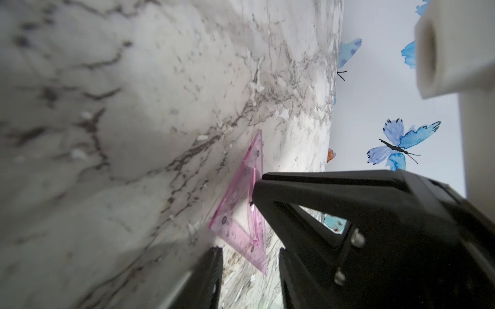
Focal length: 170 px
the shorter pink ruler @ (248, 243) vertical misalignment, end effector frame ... Down: 0.029 m
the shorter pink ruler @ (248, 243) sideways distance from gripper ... Left: 0.001 m
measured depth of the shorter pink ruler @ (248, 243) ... 0.135 m
